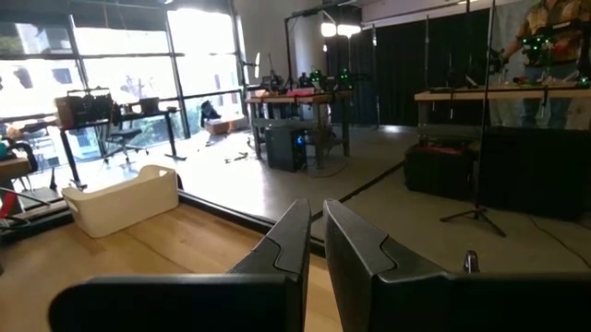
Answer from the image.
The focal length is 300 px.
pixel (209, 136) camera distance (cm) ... 421.0
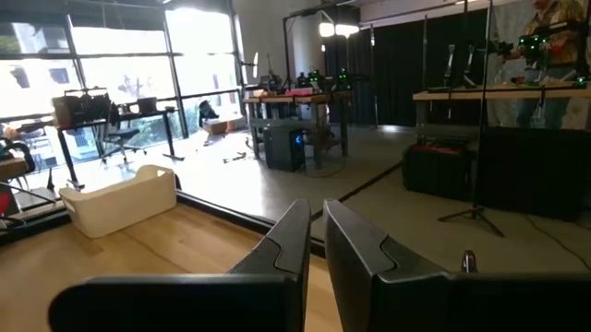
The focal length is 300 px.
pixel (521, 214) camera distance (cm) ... 206.1
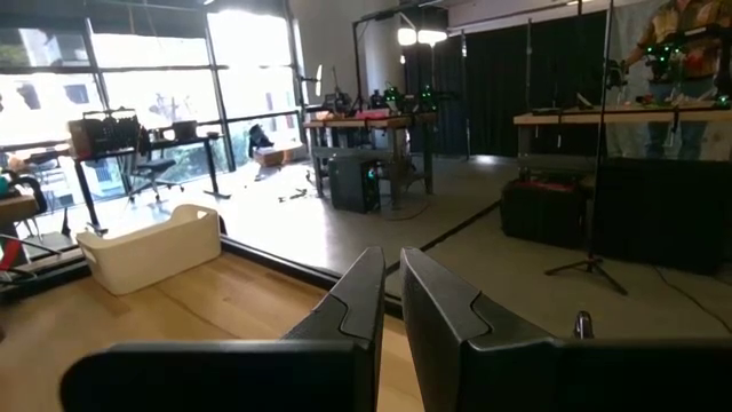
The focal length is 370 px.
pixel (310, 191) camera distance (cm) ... 381.0
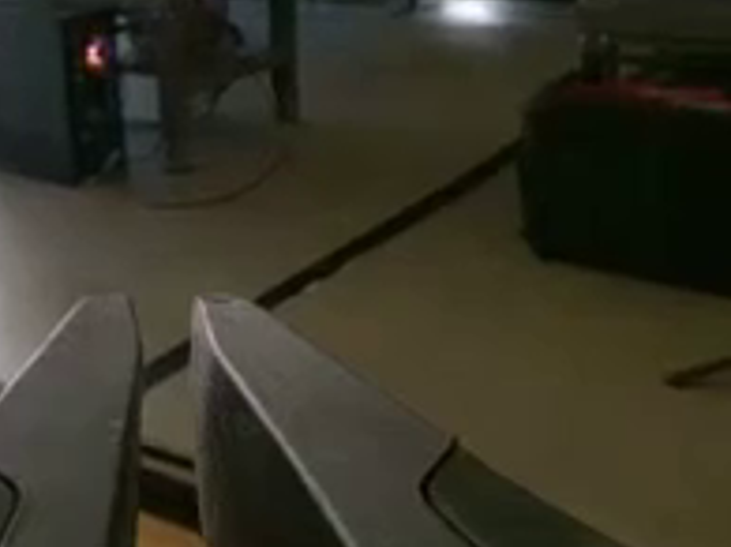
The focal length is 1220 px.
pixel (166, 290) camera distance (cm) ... 253.0
